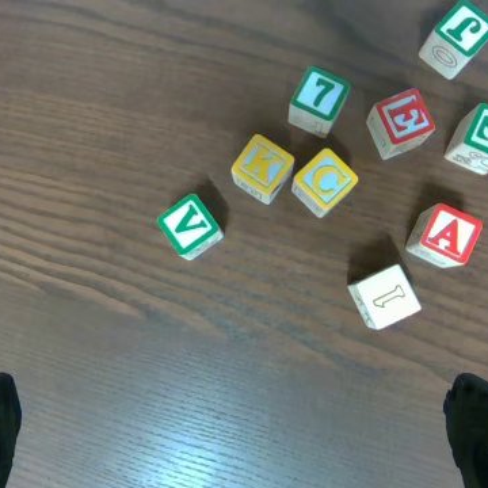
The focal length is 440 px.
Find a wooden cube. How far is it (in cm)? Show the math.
Position in the image: (401, 124)
Endpoints: (371, 135), (428, 111)
Size in the image = √((428 − 371)² + (135 − 111)²) = 62 px
Actual size ≈ 3.7 cm
Distance from the camera = focal length × actual size ÷ size in the image = 440 × 3.7 ÷ 62 = 26.3 cm
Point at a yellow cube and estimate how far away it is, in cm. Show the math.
Position in the image: (262, 167)
Endpoints: (240, 154), (284, 184)
Size in the image = √((284 − 240)² + (184 − 154)²) = 53 px
Actual size ≈ 3.4 cm
Distance from the camera = focal length × actual size ÷ size in the image = 440 × 3.4 ÷ 53 = 28.2 cm
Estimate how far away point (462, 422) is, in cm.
8.5
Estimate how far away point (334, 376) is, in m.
0.29
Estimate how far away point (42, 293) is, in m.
0.31
